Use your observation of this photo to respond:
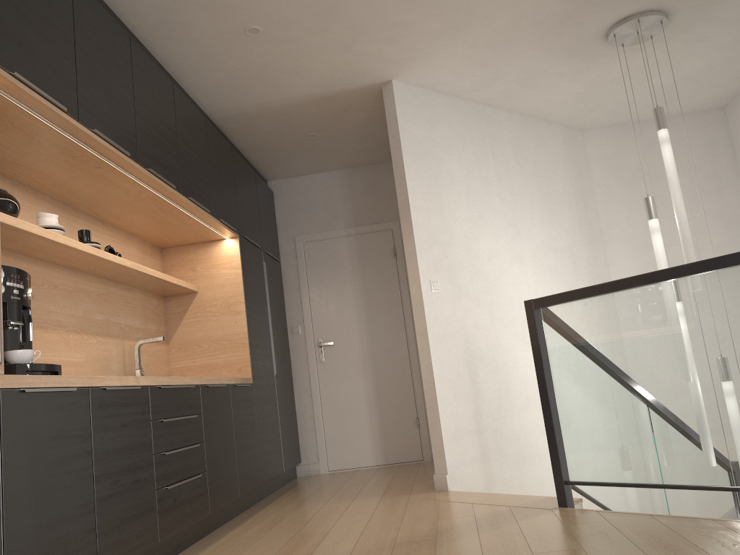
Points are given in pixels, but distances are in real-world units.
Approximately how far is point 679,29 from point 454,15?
1.62 metres

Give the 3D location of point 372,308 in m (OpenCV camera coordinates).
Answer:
(0.02, 0.27, 5.73)

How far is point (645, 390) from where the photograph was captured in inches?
108

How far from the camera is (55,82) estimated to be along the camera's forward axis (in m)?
2.52

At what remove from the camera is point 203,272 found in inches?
184

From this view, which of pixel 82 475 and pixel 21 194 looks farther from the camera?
pixel 21 194

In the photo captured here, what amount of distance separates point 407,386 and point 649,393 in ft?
9.88

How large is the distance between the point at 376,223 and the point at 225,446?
2690mm

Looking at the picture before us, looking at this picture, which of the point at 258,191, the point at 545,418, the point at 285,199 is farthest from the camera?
the point at 285,199

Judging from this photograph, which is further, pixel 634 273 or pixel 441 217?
pixel 634 273

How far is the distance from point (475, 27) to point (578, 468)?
2.55 meters

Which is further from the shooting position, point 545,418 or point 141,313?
point 141,313

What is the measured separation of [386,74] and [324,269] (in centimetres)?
210

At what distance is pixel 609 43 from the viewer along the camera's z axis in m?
4.17

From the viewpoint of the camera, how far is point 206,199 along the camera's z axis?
13.4 ft

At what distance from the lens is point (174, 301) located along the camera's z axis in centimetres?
467

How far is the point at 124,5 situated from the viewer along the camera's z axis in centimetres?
321

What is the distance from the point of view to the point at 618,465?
9.34 ft

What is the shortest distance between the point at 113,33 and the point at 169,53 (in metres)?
0.61

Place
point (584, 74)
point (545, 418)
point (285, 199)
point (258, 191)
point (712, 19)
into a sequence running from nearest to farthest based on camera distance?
point (545, 418), point (712, 19), point (584, 74), point (258, 191), point (285, 199)

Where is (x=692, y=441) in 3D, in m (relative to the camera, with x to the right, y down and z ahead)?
(1.31, 0.67, 2.60)

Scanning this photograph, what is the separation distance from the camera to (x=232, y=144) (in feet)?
16.6

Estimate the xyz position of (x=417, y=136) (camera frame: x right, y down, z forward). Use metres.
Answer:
(0.32, -0.96, 4.38)
